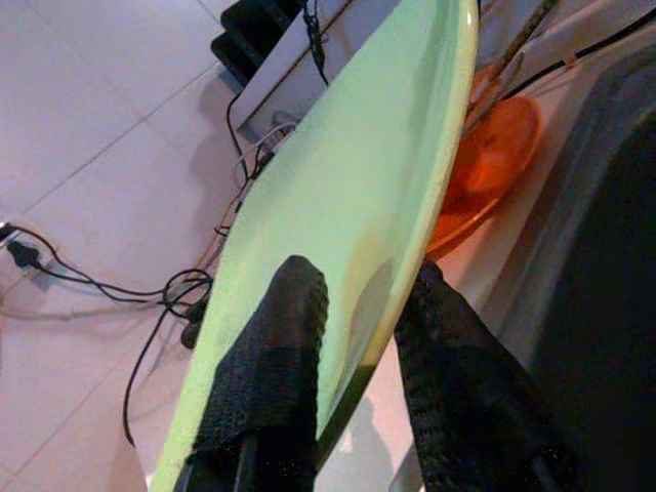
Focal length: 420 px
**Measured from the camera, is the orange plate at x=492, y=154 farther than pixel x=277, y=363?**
Yes.

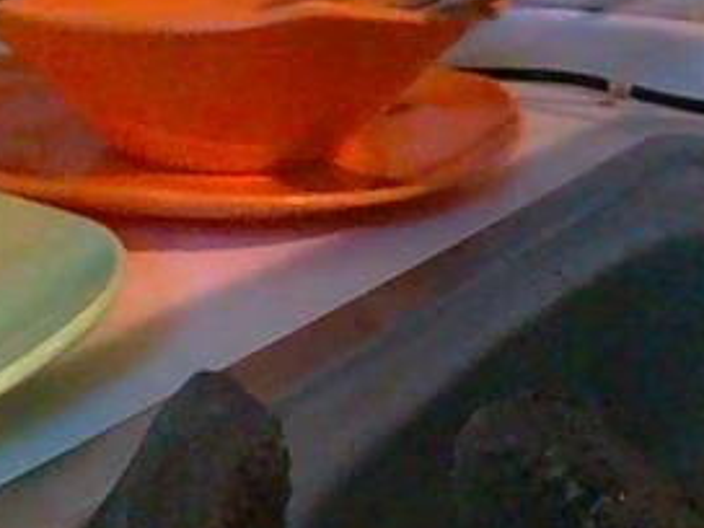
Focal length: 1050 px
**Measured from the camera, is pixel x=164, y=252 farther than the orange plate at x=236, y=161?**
No.

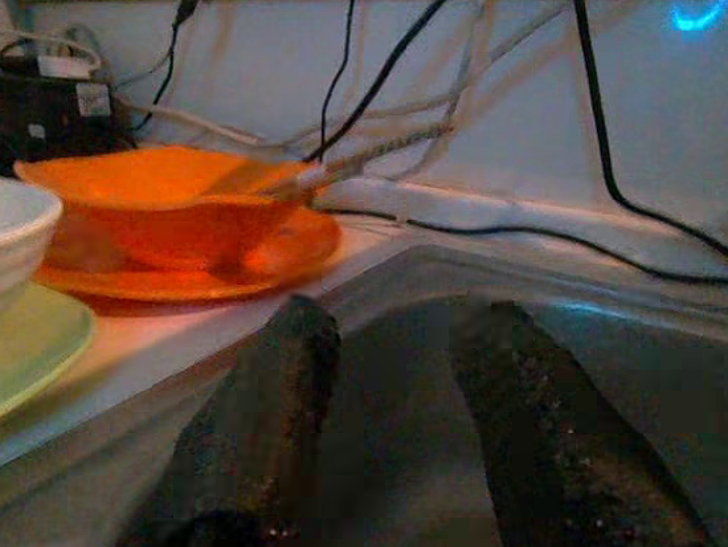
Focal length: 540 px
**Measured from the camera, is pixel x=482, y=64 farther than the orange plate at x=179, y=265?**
Yes.

